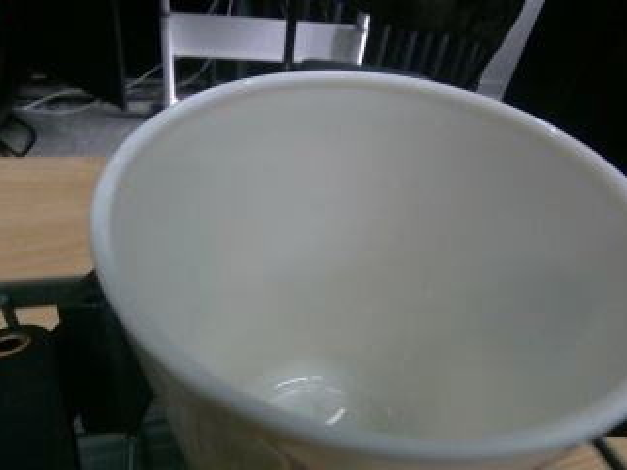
Need the camera-distance difference: point (38, 141) minus point (53, 261). [feet] Leave out the unit. 3.9
how far away is point (238, 51) from the camera in this shot
[feet] Leave out the unit. 5.4
Need the farther of point (196, 73) and point (95, 18) from the camera. point (196, 73)
Point (578, 89) or point (96, 153): which one is farther away from the camera? point (96, 153)
What is the true 3D distance from point (96, 153) to point (196, 73)? [feet] Leave out the unit. 2.4
need distance point (38, 141) to point (578, 89)
[feet] Leave out the unit. 5.6
